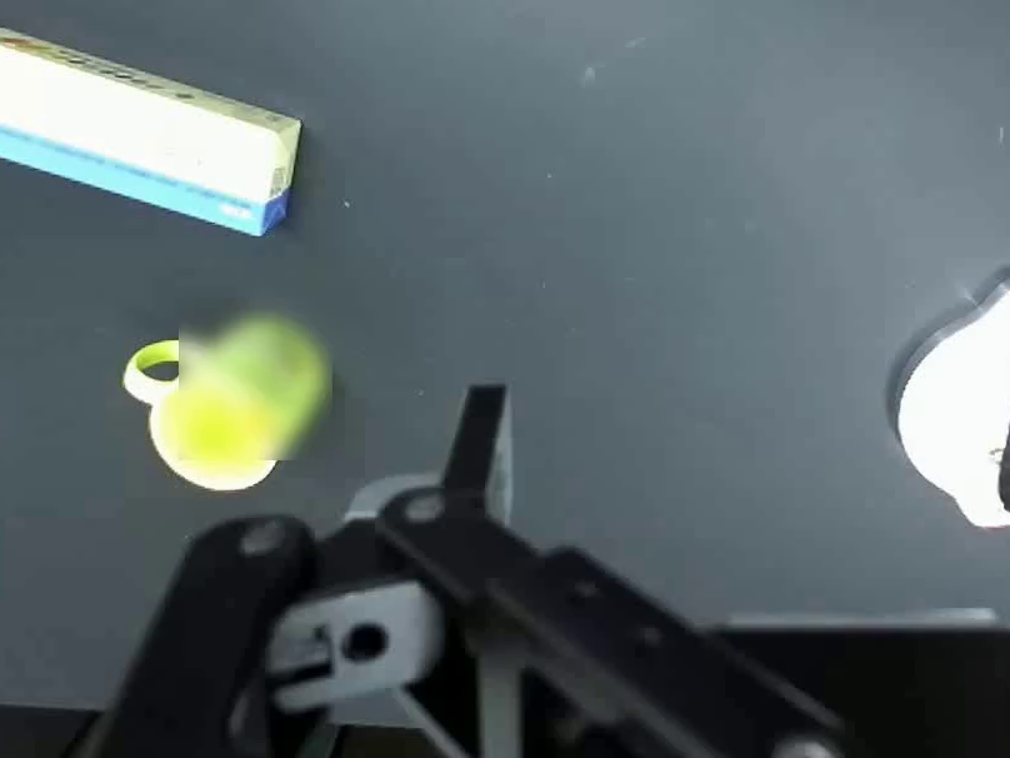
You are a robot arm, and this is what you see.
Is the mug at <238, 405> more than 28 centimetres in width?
no
